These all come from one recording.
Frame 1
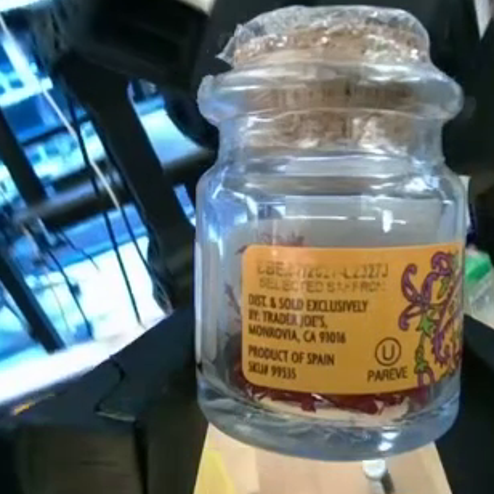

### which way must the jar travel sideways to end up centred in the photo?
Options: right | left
left

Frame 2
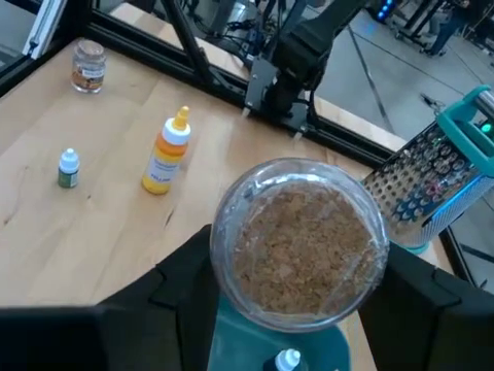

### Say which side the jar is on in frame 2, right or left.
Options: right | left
left

